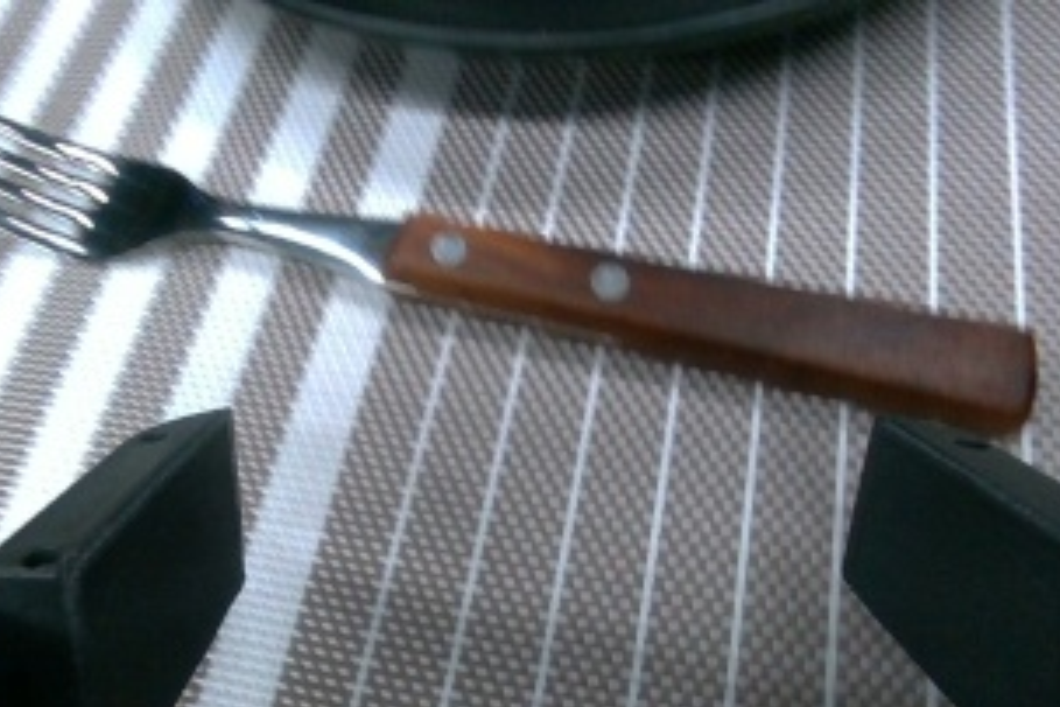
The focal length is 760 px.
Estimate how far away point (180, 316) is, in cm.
13.9
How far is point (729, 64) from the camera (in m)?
0.145
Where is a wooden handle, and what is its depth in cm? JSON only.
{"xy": [886, 358], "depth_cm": 11.3}
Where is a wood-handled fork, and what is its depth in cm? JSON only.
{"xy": [89, 201], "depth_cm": 15.1}
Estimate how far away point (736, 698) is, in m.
0.104
